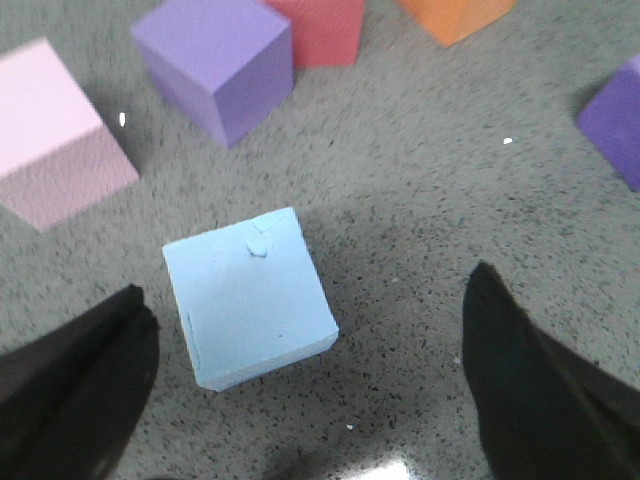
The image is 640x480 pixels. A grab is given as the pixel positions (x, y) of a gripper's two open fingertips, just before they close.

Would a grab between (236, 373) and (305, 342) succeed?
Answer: No

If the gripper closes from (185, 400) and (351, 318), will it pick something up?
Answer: Yes

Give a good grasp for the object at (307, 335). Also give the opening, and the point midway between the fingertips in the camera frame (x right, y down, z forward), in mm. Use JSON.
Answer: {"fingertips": [[168, 333], [334, 275]], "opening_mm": 82, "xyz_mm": [-32, 41, 234]}

